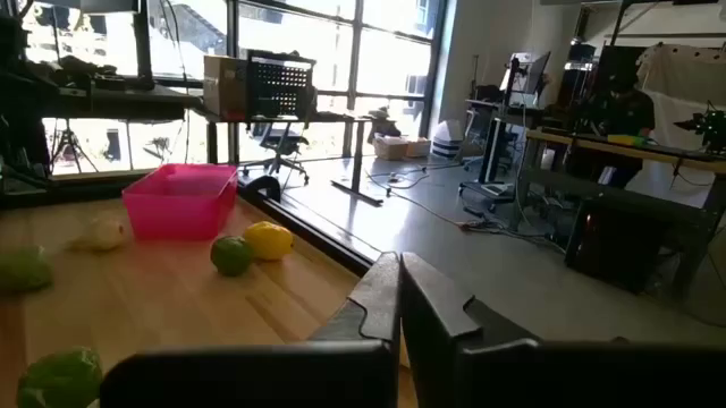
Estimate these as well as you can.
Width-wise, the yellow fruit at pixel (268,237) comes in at 6.4 centimeters.
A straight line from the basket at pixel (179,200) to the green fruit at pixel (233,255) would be 13.0 centimeters long.
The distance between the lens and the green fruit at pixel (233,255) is 43.4 centimeters.
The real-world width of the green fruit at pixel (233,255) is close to 4.8 centimeters.
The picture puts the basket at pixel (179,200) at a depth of 49.4 centimeters.
